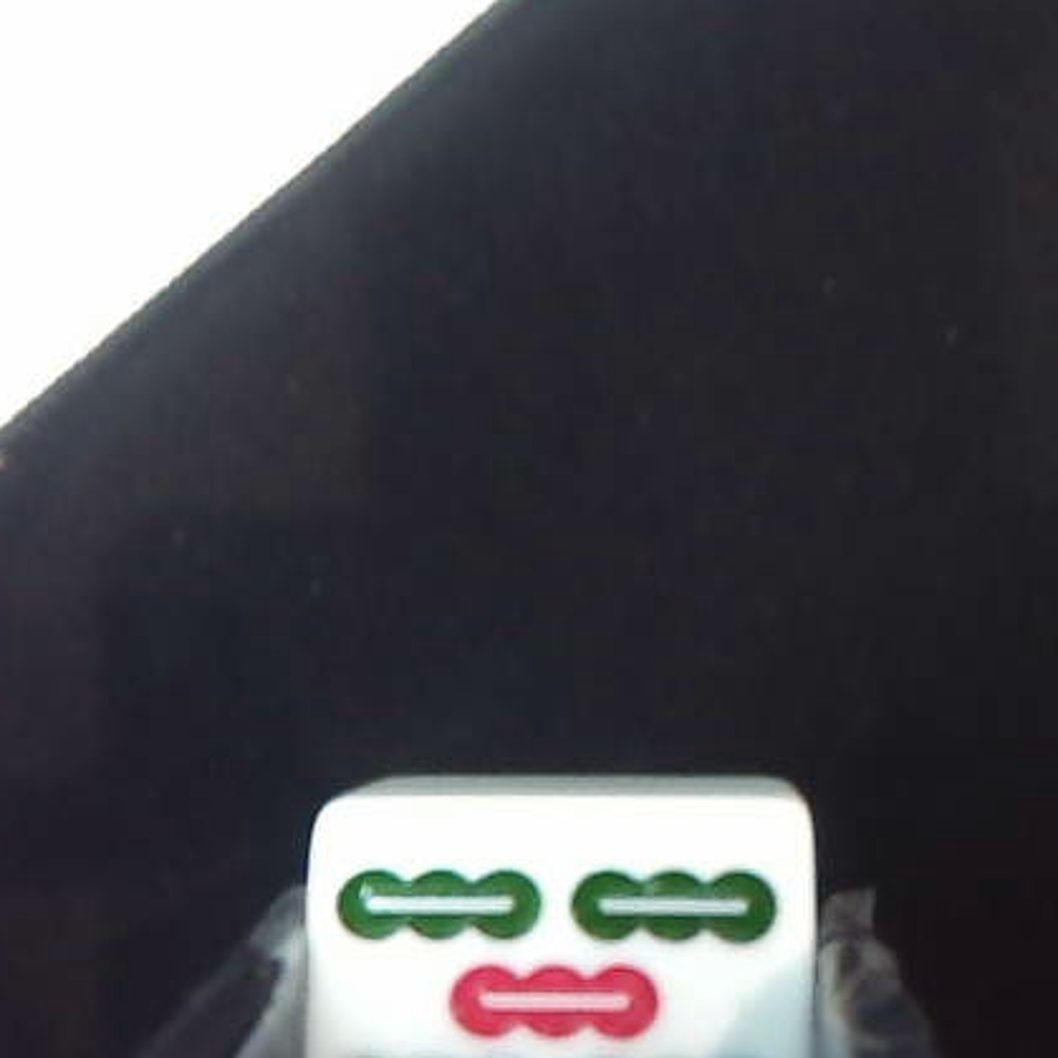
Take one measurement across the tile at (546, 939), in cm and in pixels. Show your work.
Real span ≈ 4.3 cm
Opposite edges: (306, 939), (816, 939)
Span in pixels = 816 − 306 = 510 px
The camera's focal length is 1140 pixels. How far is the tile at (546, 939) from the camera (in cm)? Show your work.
Distance from the camera = focal length × real span / span in pixels = 1140 × 4.3 / 510 = 9.6 cm
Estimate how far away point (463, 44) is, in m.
0.123
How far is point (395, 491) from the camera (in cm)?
12.3
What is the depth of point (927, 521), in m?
0.125
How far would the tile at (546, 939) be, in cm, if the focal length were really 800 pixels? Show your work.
Distance from the camera = focal length × real span / span in pixels = 800 × 4.3 / 510 = 6.7 cm
